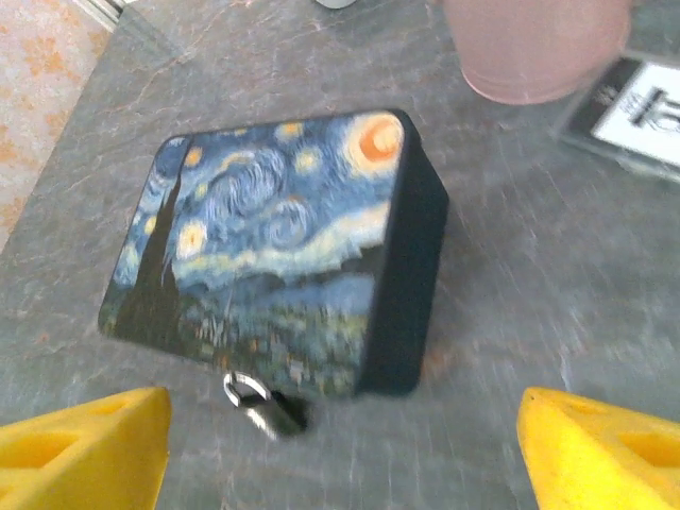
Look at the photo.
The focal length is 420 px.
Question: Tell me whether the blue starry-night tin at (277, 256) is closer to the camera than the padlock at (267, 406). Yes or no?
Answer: Yes

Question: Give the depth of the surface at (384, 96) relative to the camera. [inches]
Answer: 11.5in

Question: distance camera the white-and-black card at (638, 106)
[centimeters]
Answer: 19.9cm

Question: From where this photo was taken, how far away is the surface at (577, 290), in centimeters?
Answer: 19.5cm

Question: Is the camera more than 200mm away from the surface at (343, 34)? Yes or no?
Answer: Yes

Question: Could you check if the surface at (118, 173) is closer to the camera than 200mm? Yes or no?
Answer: No

